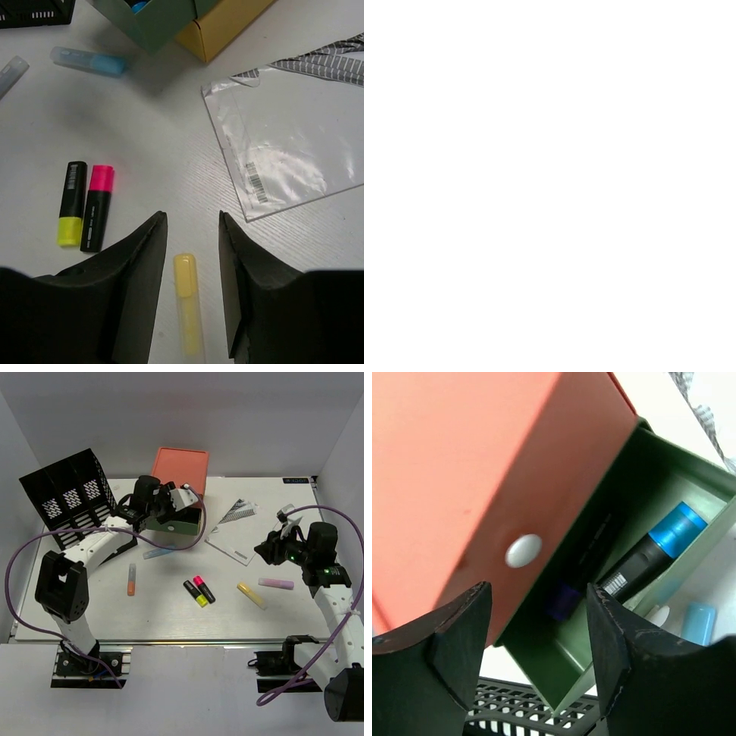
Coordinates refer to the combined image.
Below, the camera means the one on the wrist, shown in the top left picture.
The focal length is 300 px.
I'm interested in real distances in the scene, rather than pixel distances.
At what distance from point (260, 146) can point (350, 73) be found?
14.0 centimetres

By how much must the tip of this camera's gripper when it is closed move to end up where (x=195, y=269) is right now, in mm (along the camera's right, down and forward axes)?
(9, 76, 172)

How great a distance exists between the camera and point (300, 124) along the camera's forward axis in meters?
0.347

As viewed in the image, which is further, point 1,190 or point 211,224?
point 1,190

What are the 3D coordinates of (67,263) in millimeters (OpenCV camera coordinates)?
(-137, 97, 363)

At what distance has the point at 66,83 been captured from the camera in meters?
0.443

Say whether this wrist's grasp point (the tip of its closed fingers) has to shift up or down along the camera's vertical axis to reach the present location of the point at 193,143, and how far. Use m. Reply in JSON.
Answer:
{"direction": "up", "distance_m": 0.067}

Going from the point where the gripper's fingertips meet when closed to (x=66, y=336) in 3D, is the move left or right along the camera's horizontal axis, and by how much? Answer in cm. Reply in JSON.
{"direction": "left", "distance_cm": 2.5}

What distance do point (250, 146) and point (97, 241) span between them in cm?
21.2

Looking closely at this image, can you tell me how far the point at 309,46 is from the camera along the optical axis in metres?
0.379

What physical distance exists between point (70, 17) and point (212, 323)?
48.3cm

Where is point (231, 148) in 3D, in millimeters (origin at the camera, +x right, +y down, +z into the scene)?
(60, -41, 357)

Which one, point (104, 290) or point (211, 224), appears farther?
point (211, 224)

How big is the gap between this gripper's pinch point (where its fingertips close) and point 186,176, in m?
0.216

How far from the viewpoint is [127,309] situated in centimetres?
7.3

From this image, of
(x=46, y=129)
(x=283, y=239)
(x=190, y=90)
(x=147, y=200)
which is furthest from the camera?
(x=46, y=129)

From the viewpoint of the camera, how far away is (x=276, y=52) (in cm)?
38.6

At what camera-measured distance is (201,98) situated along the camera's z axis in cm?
39.0

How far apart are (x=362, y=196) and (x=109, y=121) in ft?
1.072

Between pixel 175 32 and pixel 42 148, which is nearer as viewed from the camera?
pixel 175 32

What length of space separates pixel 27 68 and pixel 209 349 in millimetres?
462

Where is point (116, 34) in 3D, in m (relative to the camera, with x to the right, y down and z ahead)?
(-0.097, -0.219, 0.451)

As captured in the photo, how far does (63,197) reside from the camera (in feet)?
1.231

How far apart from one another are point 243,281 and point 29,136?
43.4 centimetres

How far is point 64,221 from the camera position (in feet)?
1.190

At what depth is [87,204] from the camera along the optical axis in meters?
0.367

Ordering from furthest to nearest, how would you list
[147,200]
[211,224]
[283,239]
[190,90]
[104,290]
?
1. [190,90]
2. [147,200]
3. [211,224]
4. [283,239]
5. [104,290]
